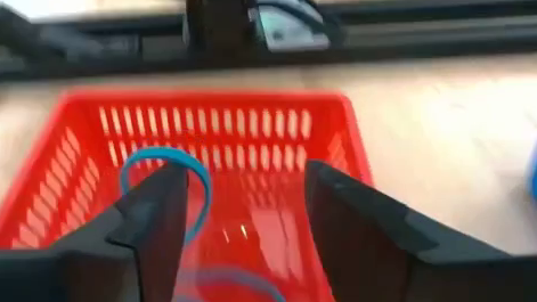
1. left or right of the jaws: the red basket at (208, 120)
Left
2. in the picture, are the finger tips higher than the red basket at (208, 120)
No
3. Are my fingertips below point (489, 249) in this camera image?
No
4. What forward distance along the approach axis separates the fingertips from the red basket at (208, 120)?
0.093 metres
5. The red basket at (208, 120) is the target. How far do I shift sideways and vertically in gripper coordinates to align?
0.014 metres left, 0.021 metres down
